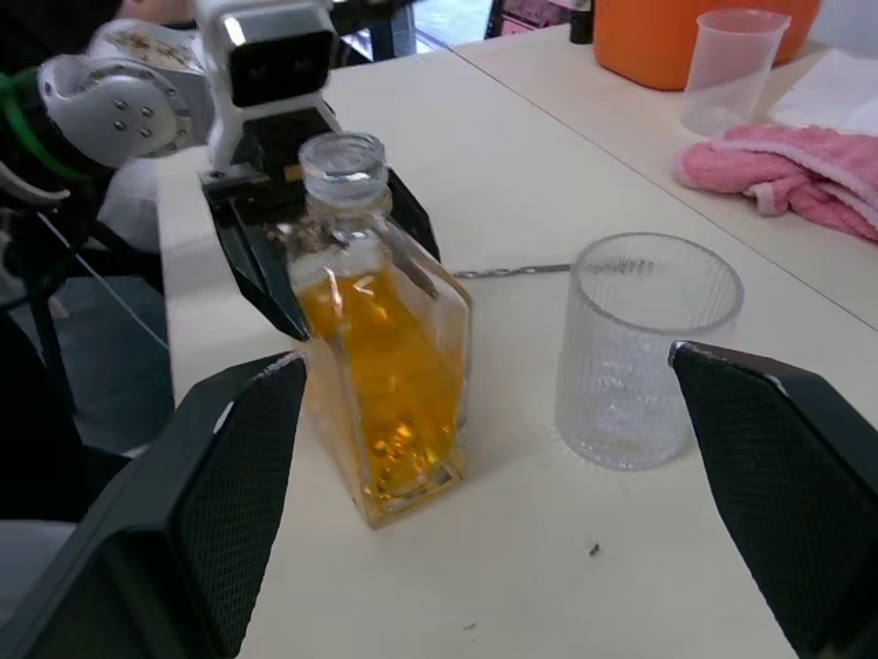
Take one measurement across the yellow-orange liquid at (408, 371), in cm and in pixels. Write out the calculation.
Physical span: about 4.2 cm
Opposite edges: (352, 391), (456, 354)
Span in pixels = sqrt((456 - 352)^2 + (391 - 354)^2) = 110 px
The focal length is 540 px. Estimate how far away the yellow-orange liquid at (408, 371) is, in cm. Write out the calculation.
Distance from the camera = focal length * physical span / span in pixels = 540 * 4.2 / 110 = 20.6 cm
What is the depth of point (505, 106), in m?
0.587
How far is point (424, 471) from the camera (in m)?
0.240
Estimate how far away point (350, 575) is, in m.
0.236
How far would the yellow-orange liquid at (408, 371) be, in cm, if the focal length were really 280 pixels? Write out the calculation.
Distance from the camera = focal length * physical span / span in pixels = 280 * 4.2 / 110 = 10.7 cm
